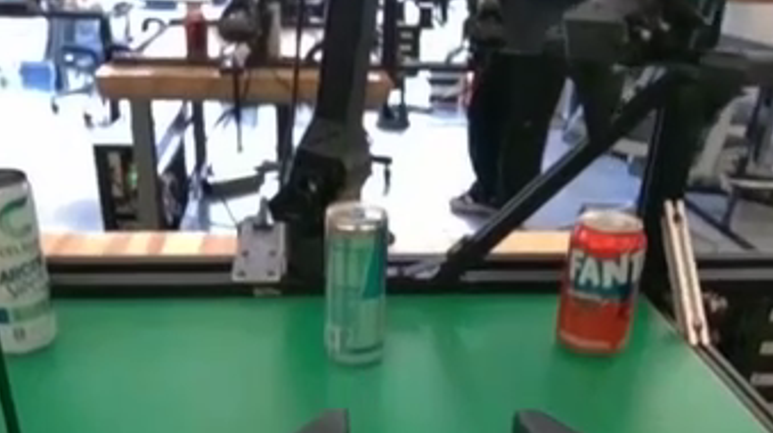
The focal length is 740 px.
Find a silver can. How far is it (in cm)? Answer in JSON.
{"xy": [359, 231], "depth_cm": 61.8}
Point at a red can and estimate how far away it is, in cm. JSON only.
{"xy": [607, 240], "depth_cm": 66.9}
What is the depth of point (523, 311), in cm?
79.1
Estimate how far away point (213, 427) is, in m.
0.581
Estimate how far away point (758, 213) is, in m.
3.749
